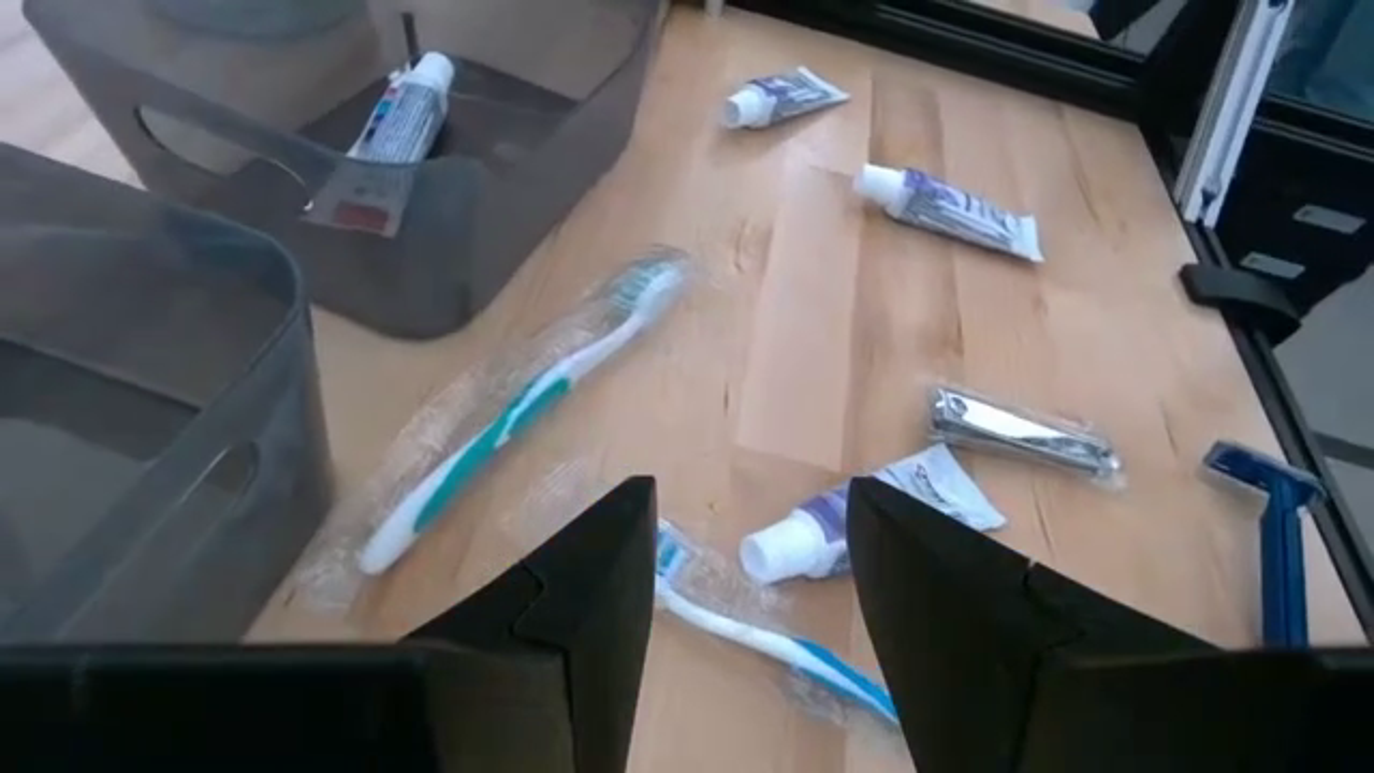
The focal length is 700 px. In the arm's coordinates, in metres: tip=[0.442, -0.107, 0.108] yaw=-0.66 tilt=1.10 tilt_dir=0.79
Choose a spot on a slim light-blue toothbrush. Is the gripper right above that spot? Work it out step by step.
Slim light-blue toothbrush: at (812, 662)
Spot straight below the gripper: (644, 723)
Offset right in the image ~ 0.045 m
Offset up in the image ~ 0.016 m
Image right, in the arm's axes = (cos(yaw), sin(yaw)) = (cos(-0.66), sin(-0.66)) = (0.790, -0.613)
Image up, in the arm's axes = (-sin(yaw), cos(yaw)) = (0.613, 0.790)
Move = offset right * image right + offset up * image up = 0.045 * (0.790, -0.613) + 0.016 * (0.613, 0.790) = (0.045, -0.015) m
Goal = tip + move = (0.442, -0.107) + (0.045, -0.015) = (0.487, -0.122) m
Distance to move = sqrt(0.045**2 + (-0.015)**2) = 0.047 m
Lined up (within 0.02 m)? 0.047 >= 0.02, so no
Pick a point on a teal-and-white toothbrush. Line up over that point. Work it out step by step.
Teal-and-white toothbrush: at (647, 288)
Spot straight below the gripper: (644, 723)
Offset right in the image ~ -0.011 m
Offset up in the image ~ 0.152 m
Image right, in the arm's axes = (cos(yaw), sin(yaw)) = (cos(-0.66), sin(-0.66)) = (0.790, -0.613)
Image up, in the arm's axes = (-sin(yaw), cos(yaw)) = (0.613, 0.790)
Move = offset right * image right + offset up * image up = -0.011 * (0.790, -0.613) + 0.152 * (0.613, 0.790) = (0.084, 0.127) m
Goal = tip + move = (0.442, -0.107) + (0.084, 0.127) = (0.526, 0.020) m
Distance to move = sqrt(0.084**2 + 0.127**2) = 0.152 m
Lined up to begin with (within 0.02 m)? 0.152 >= 0.02, so no
